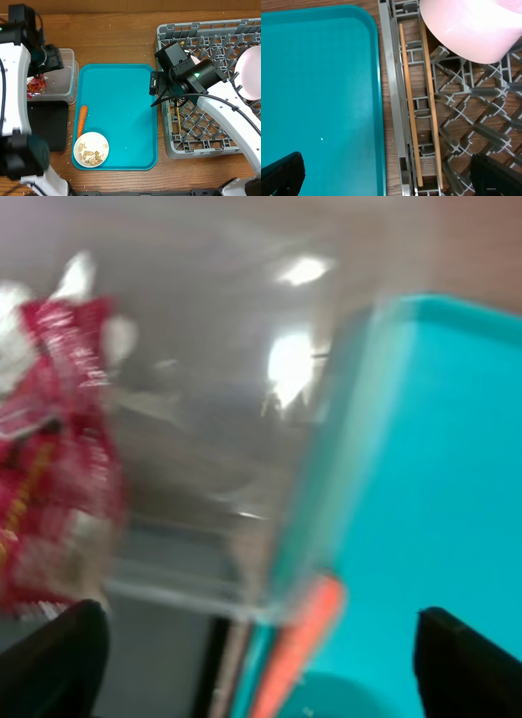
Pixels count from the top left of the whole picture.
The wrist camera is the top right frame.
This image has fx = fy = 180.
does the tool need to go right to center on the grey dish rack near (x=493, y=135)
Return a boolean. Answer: True
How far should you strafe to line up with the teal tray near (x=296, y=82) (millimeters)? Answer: 154 millimeters left.
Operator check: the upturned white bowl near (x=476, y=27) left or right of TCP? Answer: Right.
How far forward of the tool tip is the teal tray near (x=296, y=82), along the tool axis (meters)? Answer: ~0.208 meters.
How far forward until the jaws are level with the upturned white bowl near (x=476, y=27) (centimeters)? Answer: ~9.8 centimeters.
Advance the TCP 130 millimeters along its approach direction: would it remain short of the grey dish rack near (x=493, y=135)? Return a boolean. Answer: False
